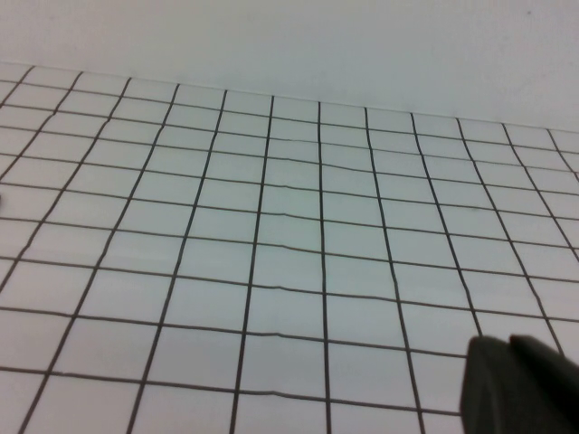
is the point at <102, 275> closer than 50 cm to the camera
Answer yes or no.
Yes.
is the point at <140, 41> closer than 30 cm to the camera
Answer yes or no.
No.
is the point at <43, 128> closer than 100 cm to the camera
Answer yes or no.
Yes.
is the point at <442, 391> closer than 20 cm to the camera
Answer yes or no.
No.
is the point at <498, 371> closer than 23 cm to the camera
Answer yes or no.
Yes.
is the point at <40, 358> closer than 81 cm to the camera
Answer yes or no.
Yes.
